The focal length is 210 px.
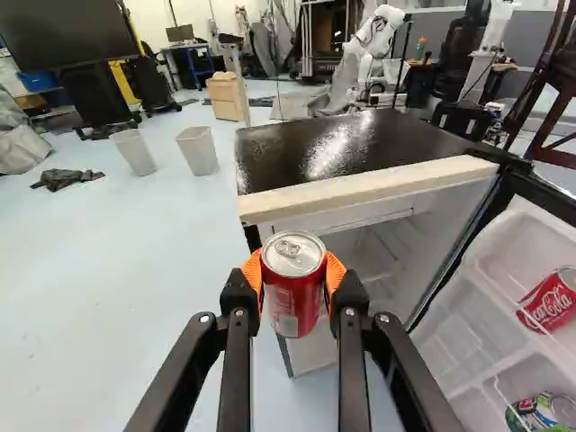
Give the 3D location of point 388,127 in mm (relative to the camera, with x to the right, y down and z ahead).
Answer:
(219, -236, 516)

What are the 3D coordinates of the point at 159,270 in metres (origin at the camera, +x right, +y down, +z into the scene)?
(-0.803, 0.262, 1.250)

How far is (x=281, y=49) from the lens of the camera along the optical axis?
22.422ft

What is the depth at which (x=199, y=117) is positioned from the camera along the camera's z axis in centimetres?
379.1

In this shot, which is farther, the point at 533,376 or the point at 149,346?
the point at 149,346

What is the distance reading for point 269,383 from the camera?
0.811 m

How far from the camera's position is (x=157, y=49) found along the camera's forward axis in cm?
532.8

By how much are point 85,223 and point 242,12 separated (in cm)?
808.3

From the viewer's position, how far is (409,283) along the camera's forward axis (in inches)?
26.49

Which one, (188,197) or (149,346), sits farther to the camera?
(188,197)

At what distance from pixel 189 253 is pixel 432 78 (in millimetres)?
2970

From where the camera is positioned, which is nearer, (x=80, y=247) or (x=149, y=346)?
(x=149, y=346)

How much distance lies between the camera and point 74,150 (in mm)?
2926

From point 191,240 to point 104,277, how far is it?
50.1 cm

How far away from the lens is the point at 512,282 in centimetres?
37.1

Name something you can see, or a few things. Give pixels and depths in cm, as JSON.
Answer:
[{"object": "red can", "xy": [294, 301], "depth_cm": 18.5}, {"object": "fridge", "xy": [297, 153], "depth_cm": 43.4}]

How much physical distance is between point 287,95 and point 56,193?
3.956 m

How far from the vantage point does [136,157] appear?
2.059 metres
